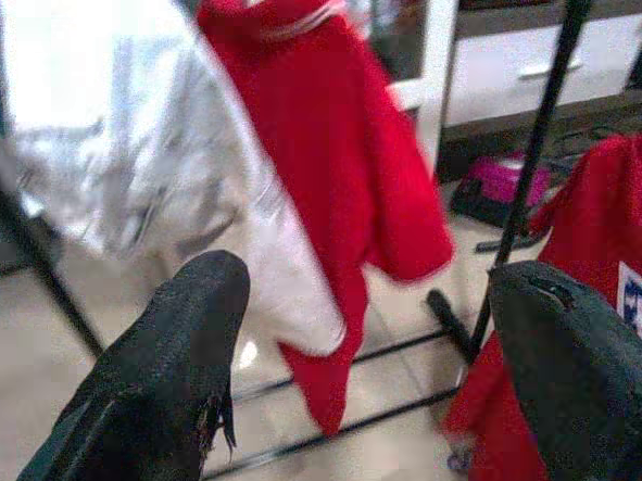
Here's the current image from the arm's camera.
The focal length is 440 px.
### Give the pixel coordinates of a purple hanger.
I can't answer that: there isn't a purple hanger in the photo.

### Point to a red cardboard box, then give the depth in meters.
This image doesn't seem to have a red cardboard box in it.

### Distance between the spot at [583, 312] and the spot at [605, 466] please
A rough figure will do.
Taking depth into account, the spot at [583, 312] and the spot at [605, 466] are 0.02 meters apart.

